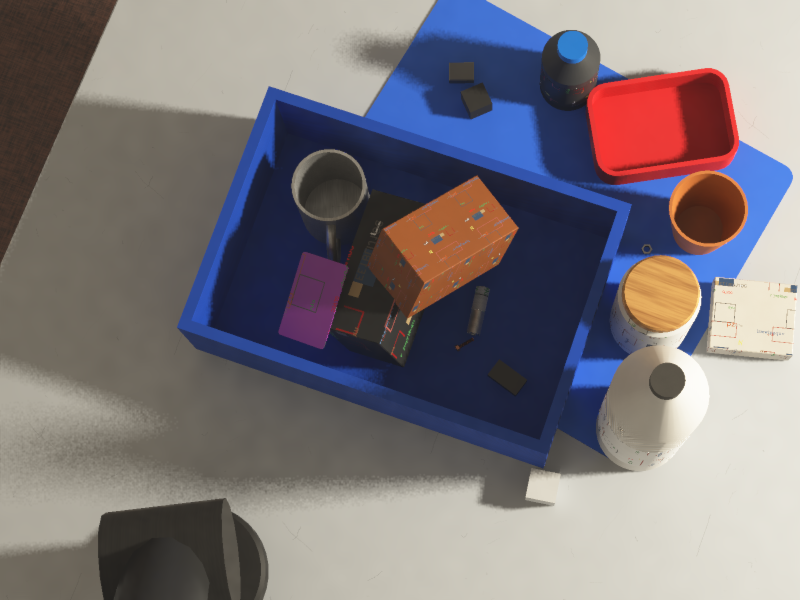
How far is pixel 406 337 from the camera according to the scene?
185.4 centimetres

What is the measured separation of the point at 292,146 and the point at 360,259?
0.641ft

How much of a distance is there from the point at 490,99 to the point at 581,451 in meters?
0.379

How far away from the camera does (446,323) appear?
1894mm

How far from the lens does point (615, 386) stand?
1.634m

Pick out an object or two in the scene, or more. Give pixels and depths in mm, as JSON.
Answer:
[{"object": "box", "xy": [752, 318], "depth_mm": 1854}]

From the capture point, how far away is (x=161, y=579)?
1.548 meters

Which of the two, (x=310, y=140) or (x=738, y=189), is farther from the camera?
(x=310, y=140)

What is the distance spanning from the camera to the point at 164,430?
1890mm

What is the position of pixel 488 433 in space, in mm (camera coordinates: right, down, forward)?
(85, 128, 1751)

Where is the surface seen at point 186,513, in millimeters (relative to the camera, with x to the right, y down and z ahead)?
(-192, 192, 1648)

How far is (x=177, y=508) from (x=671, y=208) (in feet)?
1.875

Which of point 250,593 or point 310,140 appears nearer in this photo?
point 250,593

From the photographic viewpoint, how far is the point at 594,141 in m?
1.890

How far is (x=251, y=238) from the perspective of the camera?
6.306 feet

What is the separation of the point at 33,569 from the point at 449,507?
0.429 m

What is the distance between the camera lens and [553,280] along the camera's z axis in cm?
189.7
